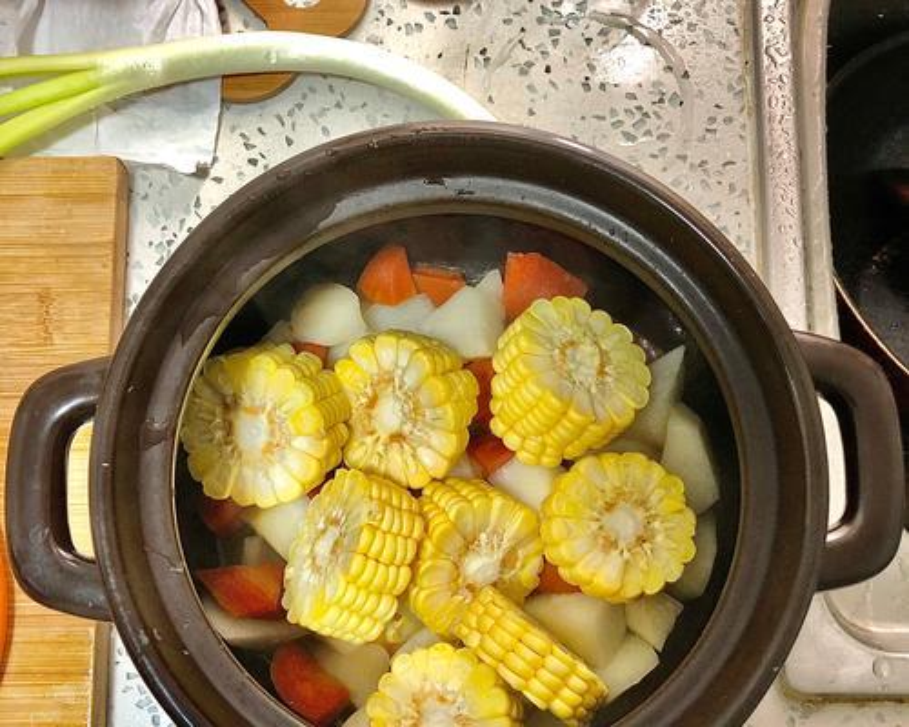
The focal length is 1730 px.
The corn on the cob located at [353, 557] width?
2.0 inches
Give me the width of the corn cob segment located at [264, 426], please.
1.9 inches
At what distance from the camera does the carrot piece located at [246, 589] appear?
21.4 inches
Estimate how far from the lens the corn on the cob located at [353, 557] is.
20.7 inches
